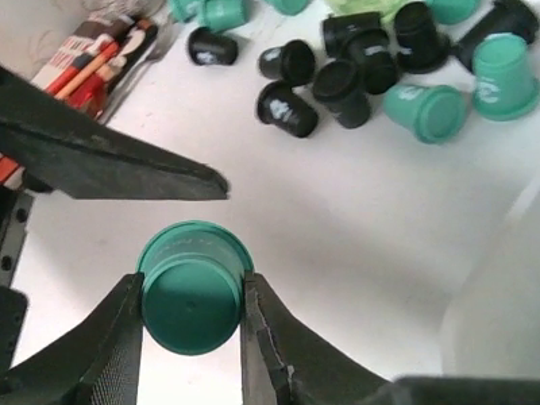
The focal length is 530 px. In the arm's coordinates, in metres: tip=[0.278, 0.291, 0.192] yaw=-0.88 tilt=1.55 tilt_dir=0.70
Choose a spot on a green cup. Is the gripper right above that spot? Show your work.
Green cup: at (193, 263)
Going straight down, the gripper lands at: (172, 290)
Error right in the picture ≈ 0.016 m
Error up in the picture ≈ -0.006 m, after correcting for the viewing angle (in raw pixels, the point is above the landing spot)
Picture right, in the arm's axes = (cos(yaw), sin(yaw)) = (cos(-0.88), sin(-0.88)) = (0.637, -0.771)
Picture up, in the arm's axes = (-sin(yaw), cos(yaw)) = (0.771, 0.637)
Move = error right · picture right + error up · picture up = 0.016 · (0.637, -0.771) + (-0.006) · (0.771, 0.637) = (0.006, -0.016) m
Goal = tip + move = (0.278, 0.291) + (0.006, -0.016) = (0.284, 0.275) m
Length of the move = √(0.006² + (-0.016)²) = 0.017 m
Lined up (within 0.02 m)? 0.017 < 0.02, so yes
